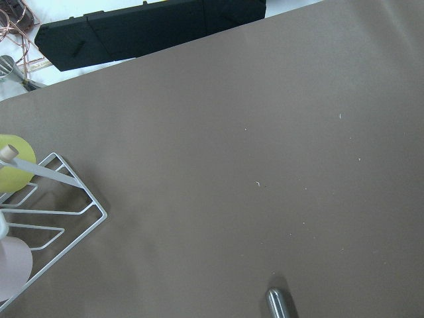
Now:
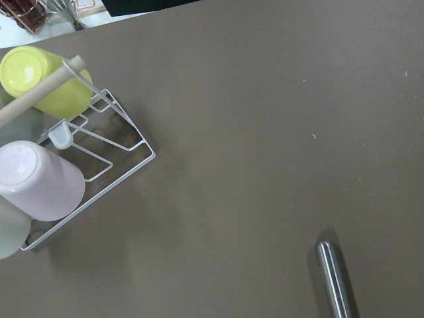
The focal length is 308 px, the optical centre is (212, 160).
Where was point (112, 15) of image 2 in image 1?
[61, 70]
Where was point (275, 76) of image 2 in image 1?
[218, 127]
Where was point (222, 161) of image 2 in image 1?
[172, 215]
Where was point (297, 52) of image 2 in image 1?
[238, 101]
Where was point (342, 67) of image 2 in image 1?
[281, 114]
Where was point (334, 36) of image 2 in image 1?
[271, 84]
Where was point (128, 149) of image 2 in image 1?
[79, 212]
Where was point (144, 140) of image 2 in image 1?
[94, 202]
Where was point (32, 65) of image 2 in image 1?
out of view
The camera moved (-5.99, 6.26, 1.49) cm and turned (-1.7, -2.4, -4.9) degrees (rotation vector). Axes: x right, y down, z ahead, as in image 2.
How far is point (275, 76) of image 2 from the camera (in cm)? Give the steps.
Same point in image 1: (218, 127)
Lens distortion: small
With the camera's turn undone = (218, 127) rotated by (1.7, 2.4, 4.9) degrees = (234, 119)
Disparity in y = 119 - 76 = 43 px
Pixels from centre = 119 - 160 = -41 px
Depth = (focal length · move down - pixels from centre · move ahead) / disparity = (308 · 6.26 - (-41) · 1.49) / 43 = (1928.08 - (-61.09)) / 43 = 1989.17 / 43 = 46.3 cm
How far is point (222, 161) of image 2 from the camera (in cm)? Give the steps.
Same point in image 1: (172, 215)
Lens distortion: small
With the camera's turn undone = (172, 215) rotated by (1.7, 2.4, 4.9) degrees = (181, 202)
Disparity in x = 181 - 222 = -41 px
Pixels from centre = 181 - 212 = -31 px
Depth = (focal length · move right - pixels from centre · move ahead) / disparity = (308 · (-5.99) - (-31) · 1.49) / (-41) = (-1844.92 - (-46.19)) / (-41) = -1798.73 / (-41) = 43.9 cm
